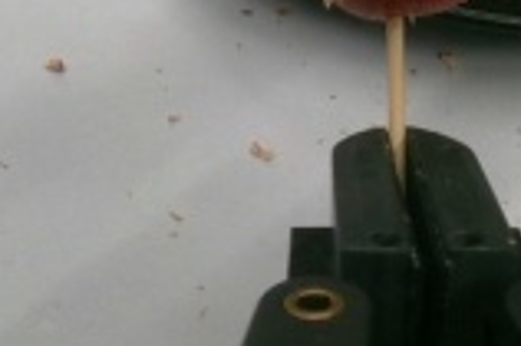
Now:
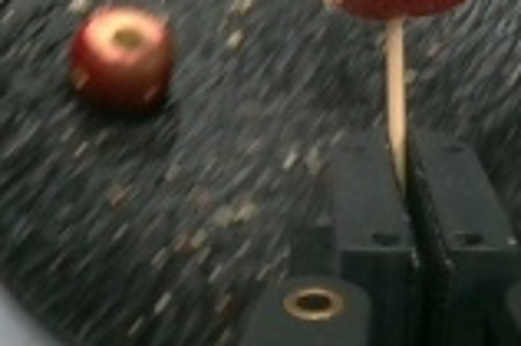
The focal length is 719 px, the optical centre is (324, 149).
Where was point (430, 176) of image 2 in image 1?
on the gripper
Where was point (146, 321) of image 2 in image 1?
out of view
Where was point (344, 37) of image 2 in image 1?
out of view
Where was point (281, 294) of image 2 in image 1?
on the gripper
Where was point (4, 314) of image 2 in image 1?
out of view
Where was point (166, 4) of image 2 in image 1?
out of view
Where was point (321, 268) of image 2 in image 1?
on the gripper
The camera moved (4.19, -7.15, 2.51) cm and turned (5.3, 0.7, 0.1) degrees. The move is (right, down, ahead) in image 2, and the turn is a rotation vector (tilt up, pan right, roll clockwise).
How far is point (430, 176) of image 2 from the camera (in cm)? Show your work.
Same point in image 1: it moves with the camera, so can't triangulate
Depth ~ 9.1 cm
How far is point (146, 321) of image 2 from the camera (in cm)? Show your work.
Same point in image 1: out of view, so can't triangulate
Depth ~ 16.0 cm
